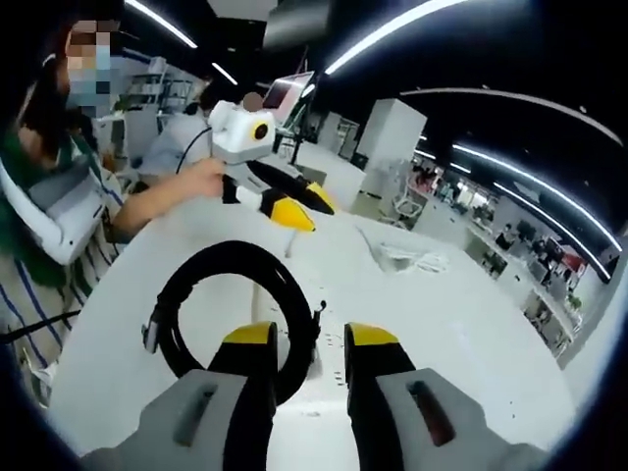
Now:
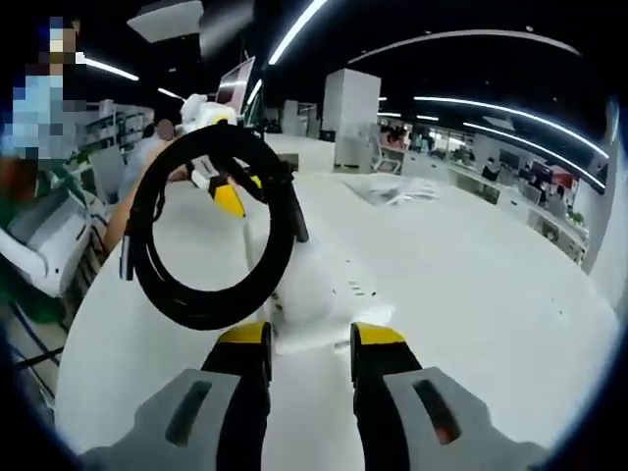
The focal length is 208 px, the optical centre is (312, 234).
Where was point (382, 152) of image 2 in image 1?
[407, 192]
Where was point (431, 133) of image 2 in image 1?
[459, 184]
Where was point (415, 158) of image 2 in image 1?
[437, 207]
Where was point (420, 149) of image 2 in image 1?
[444, 198]
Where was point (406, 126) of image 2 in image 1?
[437, 169]
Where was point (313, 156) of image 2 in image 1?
[340, 179]
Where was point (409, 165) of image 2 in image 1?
[429, 213]
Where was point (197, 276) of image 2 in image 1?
[205, 314]
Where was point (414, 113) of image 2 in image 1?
[449, 160]
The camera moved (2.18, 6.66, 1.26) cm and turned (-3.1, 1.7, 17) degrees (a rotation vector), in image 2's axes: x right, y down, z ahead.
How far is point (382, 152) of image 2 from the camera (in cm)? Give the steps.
In image 1: (407, 192)
Lens distortion: too large to triangulate
Depth ≈ 298.6 cm
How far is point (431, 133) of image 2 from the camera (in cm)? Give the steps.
In image 1: (459, 184)
Lens distortion: too large to triangulate
Depth ≈ 423.6 cm
